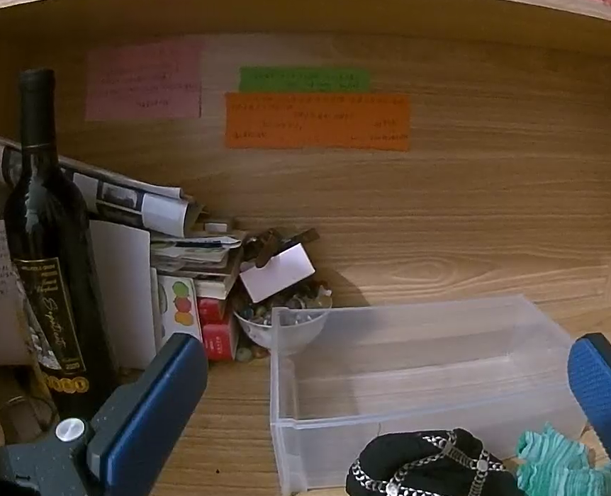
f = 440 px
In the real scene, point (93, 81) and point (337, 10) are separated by 0.30 m, point to point.
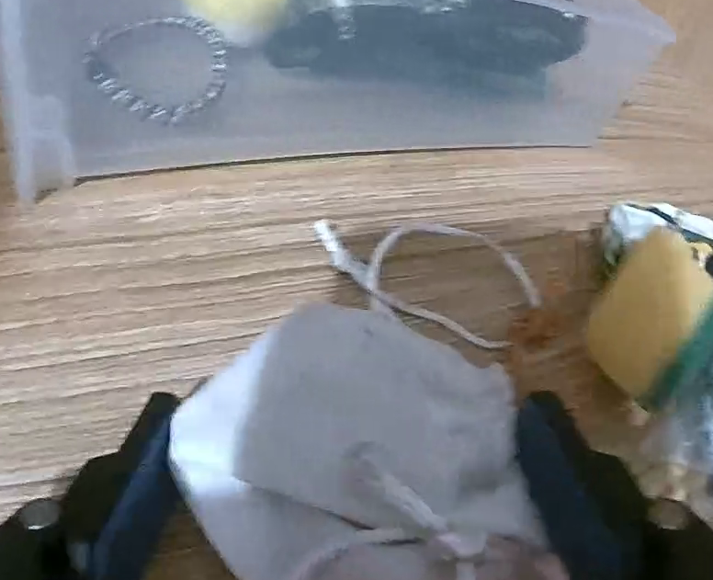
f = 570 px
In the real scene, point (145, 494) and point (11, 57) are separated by 0.10 m, point to point.
